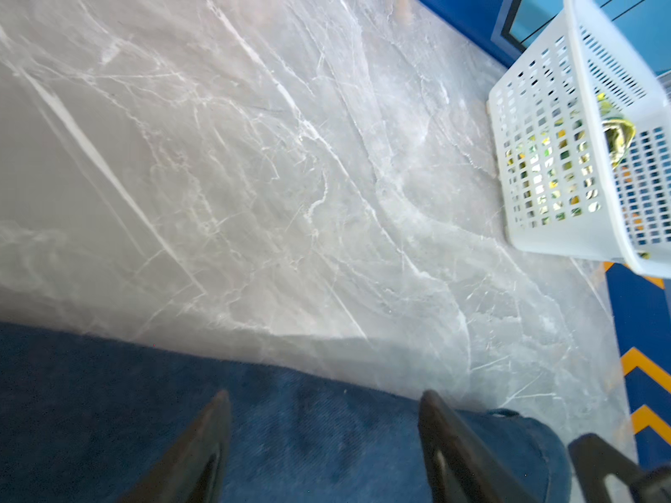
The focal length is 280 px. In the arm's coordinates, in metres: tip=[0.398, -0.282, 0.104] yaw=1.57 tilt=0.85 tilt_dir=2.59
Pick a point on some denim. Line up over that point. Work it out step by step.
Denim: at (61, 413)
Spot straight below the gripper: (268, 380)
Gap right in the picture ≈ -0.077 m
Gap up in the picture ≈ -0.003 m
Picture right, in the arm's axes = (cos(yaw), sin(yaw)) = (cos(1.57), sin(1.57)) = (0.001, 1.000)
Picture up, in the arm's axes = (-sin(yaw), cos(yaw)) = (-1.000, 0.001)
Move = gap right × picture right + gap up × picture up = -0.077 × (0.001, 1.000) + (-0.003) × (-1.000, 0.001) = (0.003, -0.077) m
New position = tip + move = (0.398, -0.282) + (0.003, -0.077) = (0.401, -0.359) m
Distance to move = √(0.003² + (-0.077)²) = 0.077 m
Lined up before the move (within 0.02 m)? 0.077 ≥ 0.02, so no
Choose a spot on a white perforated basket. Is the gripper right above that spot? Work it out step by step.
White perforated basket: at (581, 208)
Spot straight below the gripper: (268, 380)
Gap right in the picture ≈ 0.263 m
Gap up in the picture ≈ 0.113 m
Picture right, in the arm's axes = (cos(yaw), sin(yaw)) = (cos(1.57), sin(1.57)) = (0.001, 1.000)
Picture up, in the arm's axes = (-sin(yaw), cos(yaw)) = (-1.000, 0.001)
Move = gap right × picture right + gap up × picture up = 0.263 × (0.001, 1.000) + 0.113 × (-1.000, 0.001) = (-0.113, 0.263) m
New position = tip + move = (0.398, -0.282) + (-0.113, 0.263) = (0.285, -0.019) m
Distance to move = √((-0.113)² + 0.263²) = 0.286 m
Lined up (within 0.02 m)? 0.286 ≥ 0.02, so no
